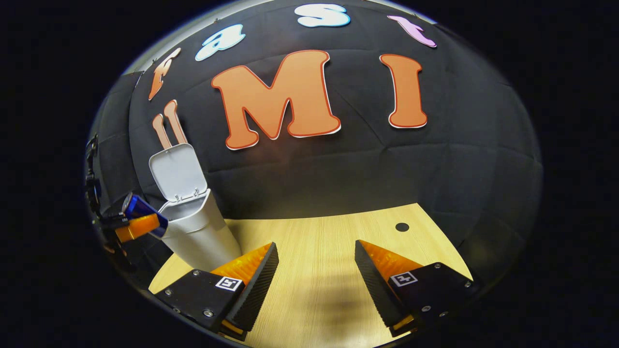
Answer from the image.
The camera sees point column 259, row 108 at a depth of 0.387 meters.
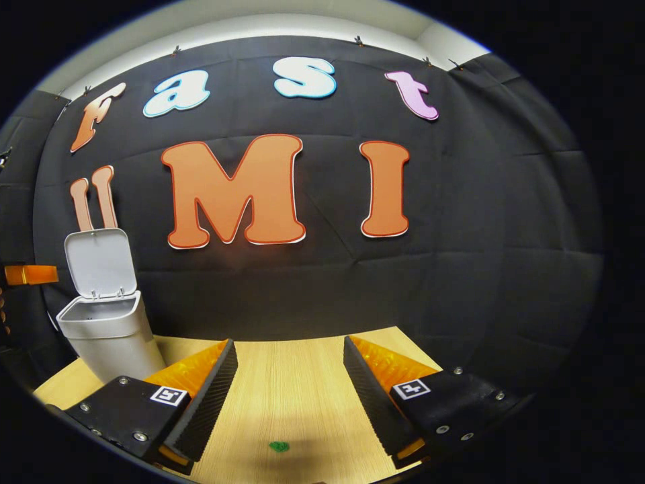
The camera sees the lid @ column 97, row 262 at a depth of 0.306 meters.
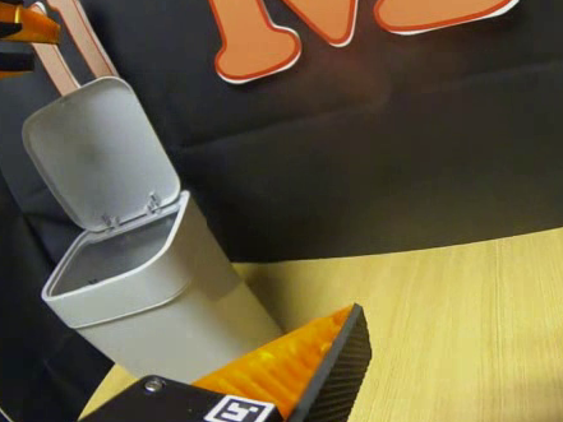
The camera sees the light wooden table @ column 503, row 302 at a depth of 0.491 meters.
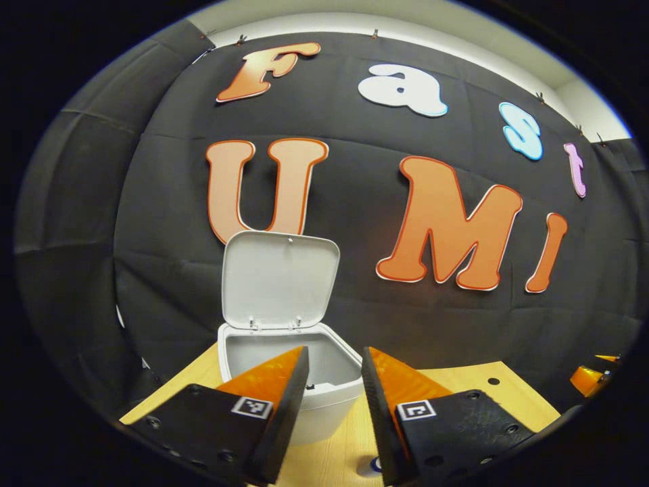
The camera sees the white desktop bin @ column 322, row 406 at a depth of 0.223 meters.
